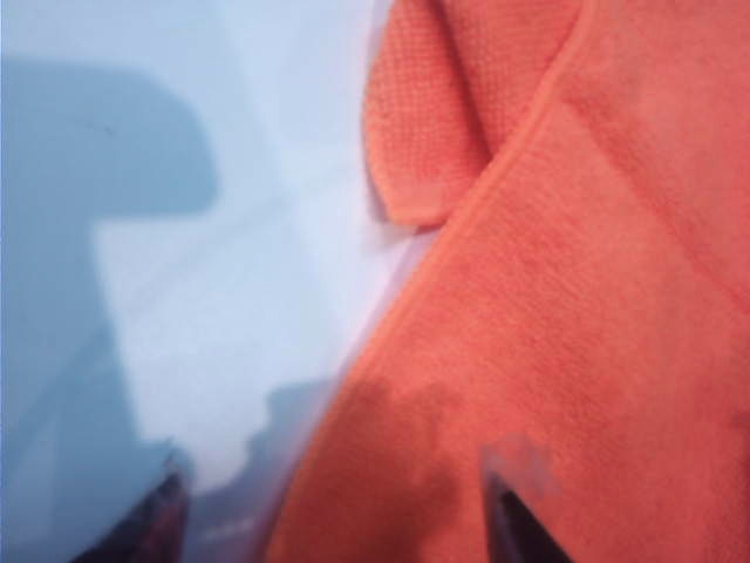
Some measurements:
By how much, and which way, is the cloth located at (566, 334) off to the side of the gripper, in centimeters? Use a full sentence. The lateral move that lines the hand up with the cloth located at (566, 334) is 5.5 cm to the right.
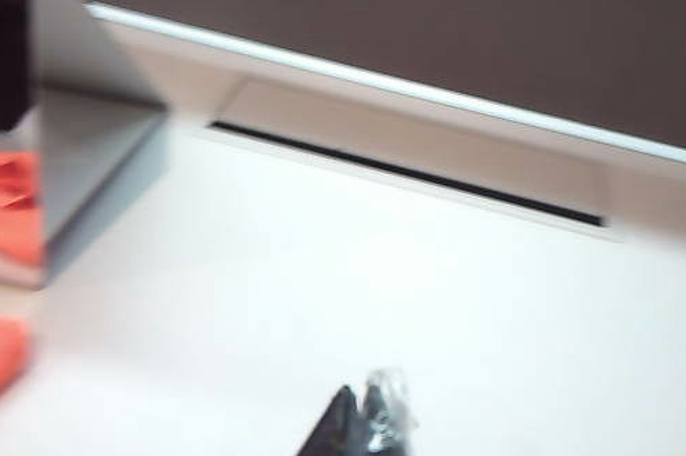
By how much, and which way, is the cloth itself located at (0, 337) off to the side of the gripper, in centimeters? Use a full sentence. The lateral move that lines the hand up with the cloth itself located at (0, 337) is 23.8 cm to the left.
